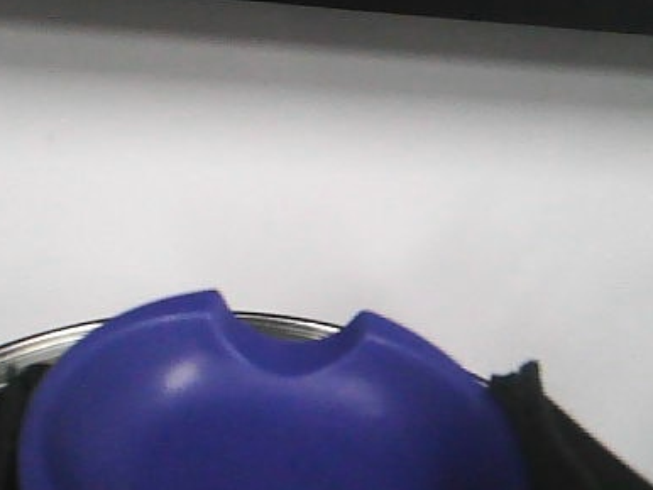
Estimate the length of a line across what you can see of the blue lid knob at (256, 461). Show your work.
Real span ≈ 5.5 cm
Edge pixels: (21, 461), (520, 461)
Span in pixels = 520 - 21 = 499 px
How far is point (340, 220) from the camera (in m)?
0.409
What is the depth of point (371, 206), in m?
0.410
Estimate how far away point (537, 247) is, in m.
0.440
